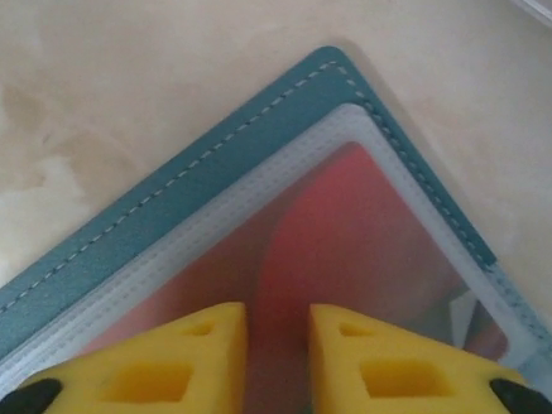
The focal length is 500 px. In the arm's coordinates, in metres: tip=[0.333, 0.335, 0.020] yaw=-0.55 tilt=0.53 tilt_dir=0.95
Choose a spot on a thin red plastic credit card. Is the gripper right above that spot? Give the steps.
Thin red plastic credit card: at (345, 211)
Spot straight below the gripper: (276, 318)
Offset right in the picture ≈ 0.014 m
Offset up in the picture ≈ 0.021 m
Picture right, in the arm's axes = (cos(yaw), sin(yaw)) = (cos(-0.55), sin(-0.55)) = (0.853, -0.523)
Picture up, in the arm's axes = (-sin(yaw), cos(yaw)) = (0.523, 0.853)
Move = offset right × picture right + offset up × picture up = 0.014 × (0.853, -0.523) + 0.021 × (0.523, 0.853) = (0.023, 0.011) m
Goal = tip + move = (0.333, 0.335) + (0.023, 0.011) = (0.356, 0.346) m
Length of the move = √(0.023² + 0.011²) = 0.025 m
Lined up (within 0.02 m)? 0.025 ≥ 0.02, so no
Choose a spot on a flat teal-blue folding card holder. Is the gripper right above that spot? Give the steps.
Flat teal-blue folding card holder: at (111, 237)
Spot straight below the gripper: (276, 318)
Offset right in the picture ≈ -0.035 m
Offset up in the picture ≈ 0.016 m
Picture right, in the arm's axes = (cos(yaw), sin(yaw)) = (cos(-0.55), sin(-0.55)) = (0.853, -0.523)
Picture up, in the arm's axes = (-sin(yaw), cos(yaw)) = (0.523, 0.853)
Move = offset right × picture right + offset up × picture up = -0.035 × (0.853, -0.523) + 0.016 × (0.523, 0.853) = (-0.021, 0.032) m
Goal = tip + move = (0.333, 0.335) + (-0.021, 0.032) = (0.312, 0.367) m
Length of the move = √((-0.021)² + 0.032²) = 0.038 m
Lined up (within 0.02 m)? 0.038 ≥ 0.02, so no
